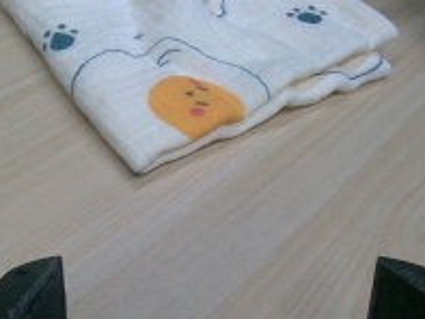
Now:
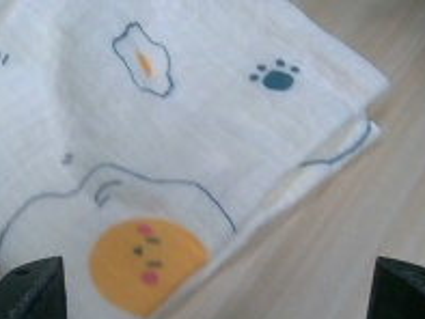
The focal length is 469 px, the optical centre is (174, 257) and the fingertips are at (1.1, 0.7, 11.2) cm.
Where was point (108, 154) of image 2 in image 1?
[173, 31]
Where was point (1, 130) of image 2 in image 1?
[88, 13]
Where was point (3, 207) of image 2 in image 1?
[84, 52]
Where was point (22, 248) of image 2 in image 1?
[96, 77]
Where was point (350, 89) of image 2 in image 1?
[367, 28]
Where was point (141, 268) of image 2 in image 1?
[191, 104]
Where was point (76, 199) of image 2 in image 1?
[142, 59]
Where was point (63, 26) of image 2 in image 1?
out of view
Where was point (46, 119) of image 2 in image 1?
[124, 13]
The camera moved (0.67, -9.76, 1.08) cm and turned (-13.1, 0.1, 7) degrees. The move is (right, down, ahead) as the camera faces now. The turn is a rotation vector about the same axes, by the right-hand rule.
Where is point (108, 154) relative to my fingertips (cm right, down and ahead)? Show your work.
Match in image 1: (173, 31)
Lens distortion: small
Without the rotation = (173, 31) rotated by (13.1, -0.1, -7) degrees = (133, -118)
Shift in y = -118 - 154 = -272 px
Pixels from centre = -118 - 257 = -375 px
Depth = (focal length * move down - pixels from centre * move ahead) / shift = (469 * (-9.76) - (-375) * 1.08) / (-272) = (-4577.44 - (-405)) / (-272) = -4172.44 / (-272) = 15.3 cm
Right of the camera = (x - centre x) * depth / focal length = (108 - 174) * 15.3 / 469 = -2.2 cm
Down from the camera = (y - centre y) * depth / focal length = (154 - 257) * 15.3 / 469 = -3.4 cm
From the fingertips = (right, down, depth) - fingertips = (-2.2, -3.4, 15.3) - (1.1, 0.7, 11.2) = (-3.3, -4.1, 4.1) cm
Would the fingertips close on that exact spot? no
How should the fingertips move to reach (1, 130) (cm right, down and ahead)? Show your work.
Match in image 1: (88, 13)
Lens distortion: small
Without the rotation = (88, 13) rotated by (13.1, -0.1, -7) degrees = (32, -129)
Shift in y = -129 - 130 = -259 px
Pixels from centre = -129 - 257 = -386 px
Depth = (focal length * move down - pixels from centre * move ahead) / shift = (469 * (-9.76) - (-386) * 1.08) / (-259) = (-4577.44 - (-416.88)) / (-259) = -4160.56 / (-259) = 16.1 cm
Right of the camera = (x - centre x) * depth / focal length = (1 - 174) * 16.1 / 469 = -5.9 cm
Down from the camera = (y - centre y) * depth / focal length = (130 - 257) * 16.1 / 469 = -4.4 cm
From the fingertips = (right, down, depth) - fingertips = (-5.9, -4.4, 16.1) - (1.1, 0.7, 11.2) = (-7.0, -5.1, 4.9) cm
Would the fingertips close on that exact spot? no
